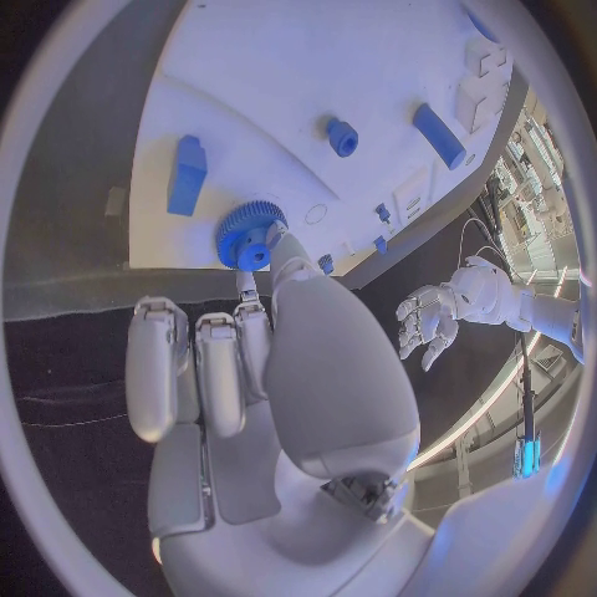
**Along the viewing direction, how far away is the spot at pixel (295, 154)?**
That's 3.2 in.

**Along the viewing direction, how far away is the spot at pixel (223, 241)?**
That's 4.6 in.

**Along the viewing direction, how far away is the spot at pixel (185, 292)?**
That's 6.8 in.

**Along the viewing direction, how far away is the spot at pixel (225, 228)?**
That's 4.4 in.

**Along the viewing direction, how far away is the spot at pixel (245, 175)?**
That's 3.5 in.

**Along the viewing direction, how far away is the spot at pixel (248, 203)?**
That's 4.4 in.

